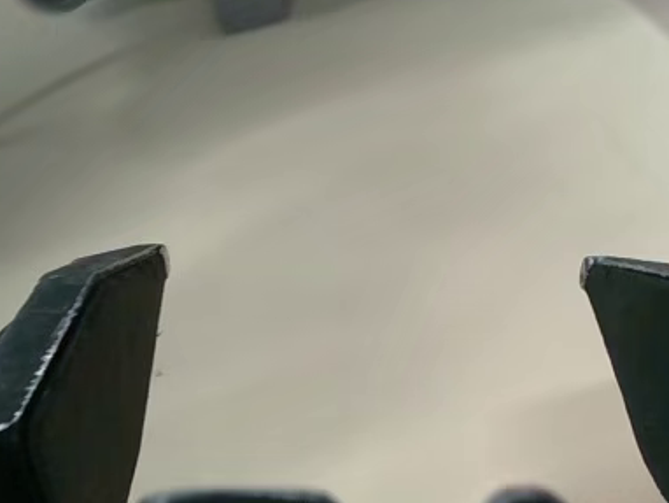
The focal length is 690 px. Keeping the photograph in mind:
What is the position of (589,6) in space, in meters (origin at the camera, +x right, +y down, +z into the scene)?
(0.143, -0.138, 0.385)

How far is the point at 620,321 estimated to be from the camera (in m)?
0.09

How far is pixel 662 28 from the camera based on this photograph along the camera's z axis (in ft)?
1.21

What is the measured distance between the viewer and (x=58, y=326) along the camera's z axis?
0.07 meters

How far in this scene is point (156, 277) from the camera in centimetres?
9.6

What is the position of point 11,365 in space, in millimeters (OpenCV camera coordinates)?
(-29, 10, 63)

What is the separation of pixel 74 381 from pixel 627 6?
1.307 ft

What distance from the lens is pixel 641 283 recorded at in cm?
8.8

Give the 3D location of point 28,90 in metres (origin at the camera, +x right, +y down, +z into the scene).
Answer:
(-0.164, -0.087, 0.366)

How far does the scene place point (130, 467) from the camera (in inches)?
3.15

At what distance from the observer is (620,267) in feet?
0.31

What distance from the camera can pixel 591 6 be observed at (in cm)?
38.5

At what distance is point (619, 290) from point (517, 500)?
0.05 metres

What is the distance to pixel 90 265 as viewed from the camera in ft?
0.26
